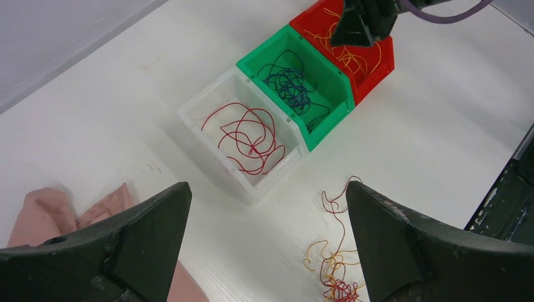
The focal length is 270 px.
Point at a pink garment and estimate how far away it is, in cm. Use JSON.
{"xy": [47, 221], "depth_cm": 36.3}
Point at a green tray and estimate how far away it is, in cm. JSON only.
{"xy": [332, 94], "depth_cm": 48.5}
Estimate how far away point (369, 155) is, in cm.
49.1
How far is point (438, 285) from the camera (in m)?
0.068
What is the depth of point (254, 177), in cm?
45.8
